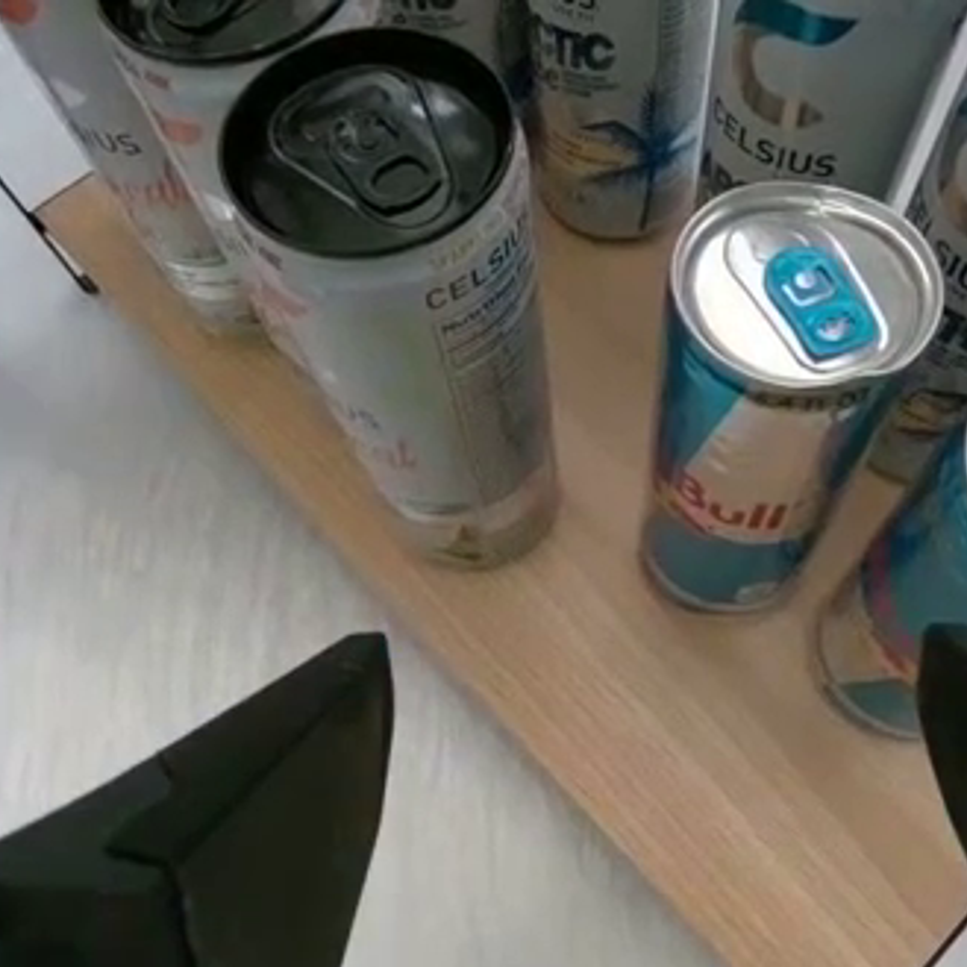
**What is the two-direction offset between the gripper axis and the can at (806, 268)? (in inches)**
Right: 1.5 in / up: 1.5 in

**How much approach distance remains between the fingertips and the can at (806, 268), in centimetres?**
~9.6 cm

